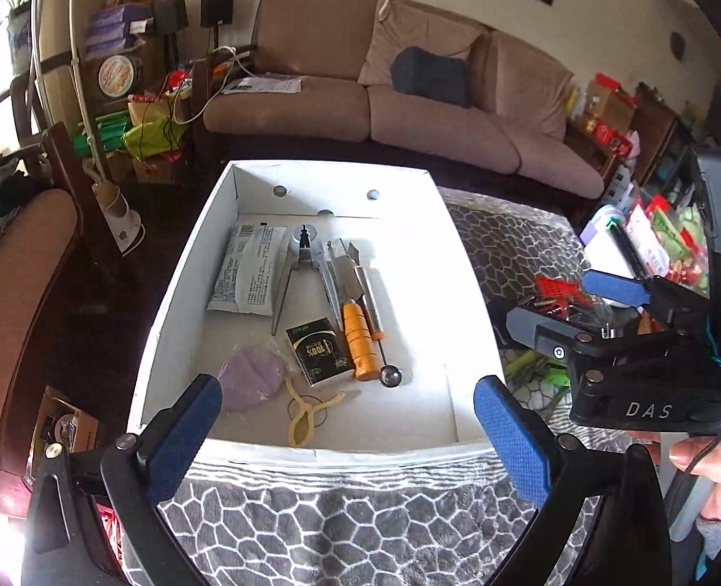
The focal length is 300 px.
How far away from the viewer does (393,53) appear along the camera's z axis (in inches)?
41.20

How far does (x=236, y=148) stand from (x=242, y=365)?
36.86 inches

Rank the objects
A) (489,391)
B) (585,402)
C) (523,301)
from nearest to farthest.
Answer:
1. (585,402)
2. (489,391)
3. (523,301)

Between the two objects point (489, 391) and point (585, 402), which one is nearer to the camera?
point (585, 402)

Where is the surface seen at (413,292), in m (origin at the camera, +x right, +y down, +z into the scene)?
(0.076, -0.001, 0.422)

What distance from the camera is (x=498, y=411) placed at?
8.9cm

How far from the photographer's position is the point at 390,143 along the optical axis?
97.9 cm

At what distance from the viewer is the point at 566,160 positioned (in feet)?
3.59

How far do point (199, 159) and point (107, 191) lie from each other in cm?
39.9

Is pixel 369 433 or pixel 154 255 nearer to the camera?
pixel 369 433

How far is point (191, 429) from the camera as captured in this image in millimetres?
79

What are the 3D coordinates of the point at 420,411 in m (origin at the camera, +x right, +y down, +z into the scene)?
(0.069, 0.134, 0.318)

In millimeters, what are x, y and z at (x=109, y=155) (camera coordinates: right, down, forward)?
(-1170, -650, 930)

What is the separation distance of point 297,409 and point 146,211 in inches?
45.90

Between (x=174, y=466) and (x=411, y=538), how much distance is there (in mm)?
282

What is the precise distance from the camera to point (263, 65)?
110.9 cm

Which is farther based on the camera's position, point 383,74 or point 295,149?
point 383,74

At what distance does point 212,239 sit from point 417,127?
2.937 ft

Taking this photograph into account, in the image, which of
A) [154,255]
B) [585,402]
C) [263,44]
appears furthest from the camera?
[263,44]

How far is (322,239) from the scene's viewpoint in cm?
45.7

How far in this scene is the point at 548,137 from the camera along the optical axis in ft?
4.13

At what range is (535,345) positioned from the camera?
4.85 inches

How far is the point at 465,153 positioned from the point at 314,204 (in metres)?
0.81
